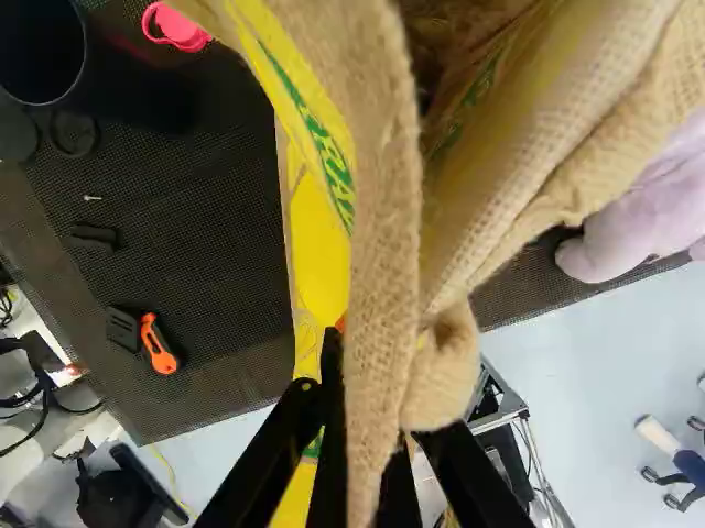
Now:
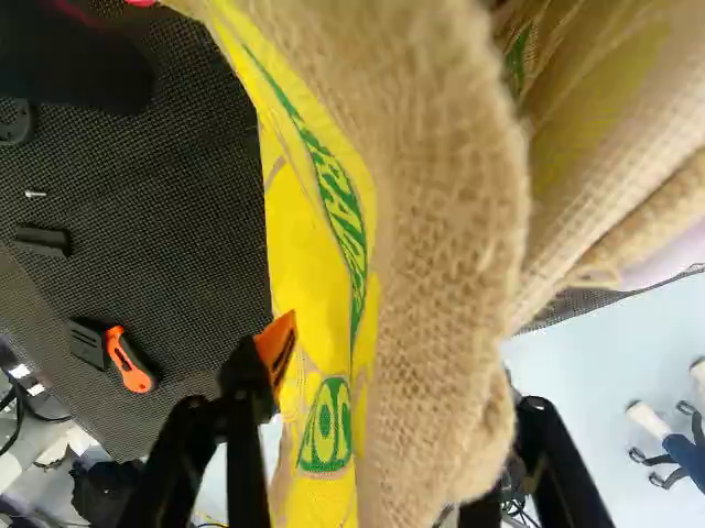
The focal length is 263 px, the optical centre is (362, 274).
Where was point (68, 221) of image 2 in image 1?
[118, 221]
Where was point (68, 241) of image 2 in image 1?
[117, 238]
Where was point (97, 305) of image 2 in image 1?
[136, 294]
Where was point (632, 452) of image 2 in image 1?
[644, 471]
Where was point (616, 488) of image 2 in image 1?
[630, 510]
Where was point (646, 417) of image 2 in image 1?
[656, 434]
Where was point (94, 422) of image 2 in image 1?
[121, 405]
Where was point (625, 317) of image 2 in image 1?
[627, 328]
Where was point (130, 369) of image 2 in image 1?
[159, 351]
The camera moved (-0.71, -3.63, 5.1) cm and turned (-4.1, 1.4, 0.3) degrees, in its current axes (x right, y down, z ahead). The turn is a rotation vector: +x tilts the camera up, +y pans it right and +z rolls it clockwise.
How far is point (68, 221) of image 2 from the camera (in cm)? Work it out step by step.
Same point in image 1: (118, 221)
Lens distortion: too large to triangulate
Estimated depth ~ 29.7 cm
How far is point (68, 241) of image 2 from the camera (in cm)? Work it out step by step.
Same point in image 1: (117, 238)
Lens distortion: too large to triangulate
Estimated depth ~ 30.4 cm
